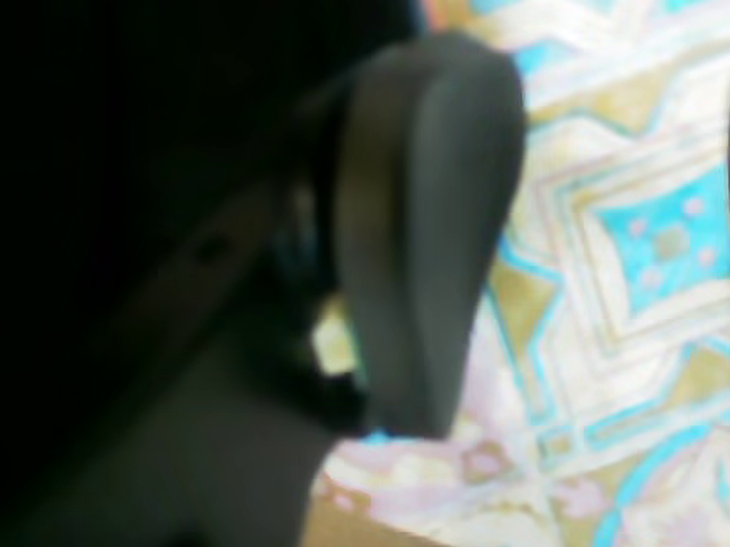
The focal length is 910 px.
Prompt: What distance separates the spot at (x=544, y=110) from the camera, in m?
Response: Roughly 0.193m.

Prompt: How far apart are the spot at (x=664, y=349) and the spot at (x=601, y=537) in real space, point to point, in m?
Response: Roughly 0.052m.

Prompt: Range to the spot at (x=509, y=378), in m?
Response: Roughly 0.215m.

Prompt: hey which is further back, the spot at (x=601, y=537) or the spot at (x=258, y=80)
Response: The spot at (x=601, y=537).

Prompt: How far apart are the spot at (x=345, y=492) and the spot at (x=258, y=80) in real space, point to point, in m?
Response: Roughly 0.101m.

